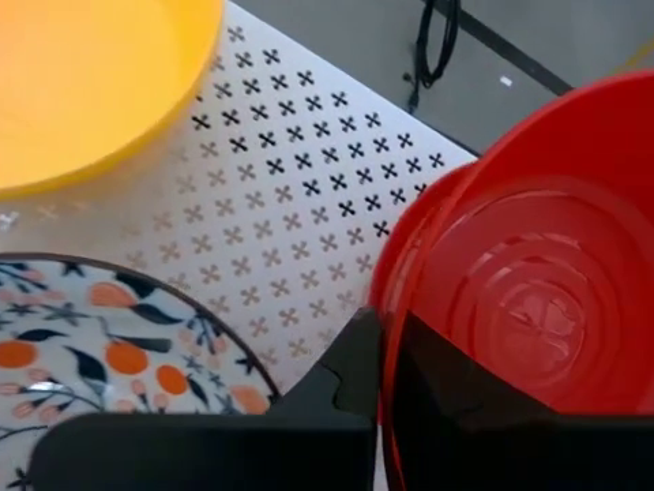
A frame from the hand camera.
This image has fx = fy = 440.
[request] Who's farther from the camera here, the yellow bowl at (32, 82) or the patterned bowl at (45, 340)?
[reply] the yellow bowl
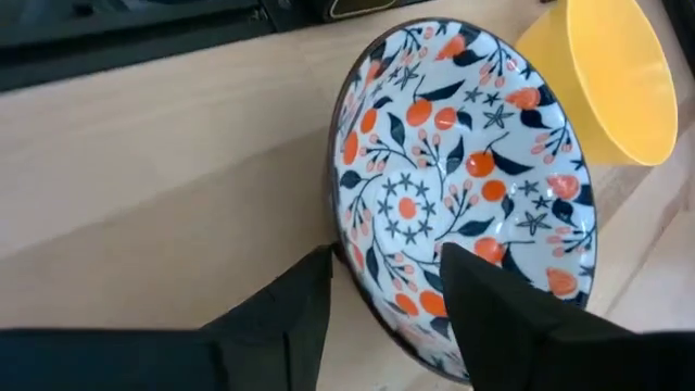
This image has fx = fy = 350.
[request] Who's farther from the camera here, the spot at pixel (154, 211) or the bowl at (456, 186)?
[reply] the bowl at (456, 186)
